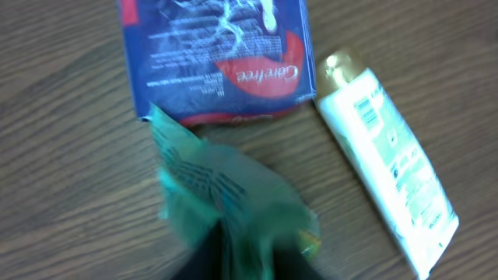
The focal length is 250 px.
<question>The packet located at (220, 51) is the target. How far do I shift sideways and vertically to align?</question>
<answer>left: 0.017 meters; up: 0.055 meters</answer>
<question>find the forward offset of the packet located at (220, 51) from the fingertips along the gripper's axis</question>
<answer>0.097 meters</answer>
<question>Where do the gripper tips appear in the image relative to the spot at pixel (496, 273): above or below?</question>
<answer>above</answer>
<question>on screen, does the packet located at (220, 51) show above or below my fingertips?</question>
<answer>above</answer>
